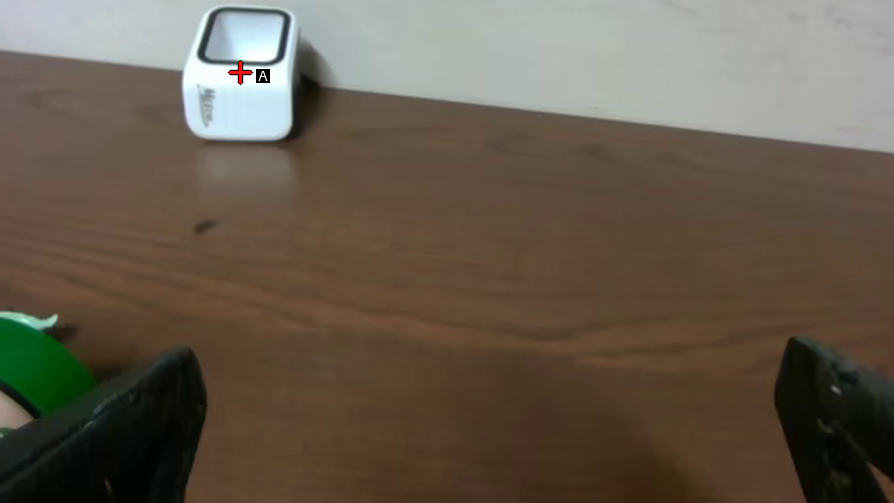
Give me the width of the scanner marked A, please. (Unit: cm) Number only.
8.5

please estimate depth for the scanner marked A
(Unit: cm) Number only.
45.8

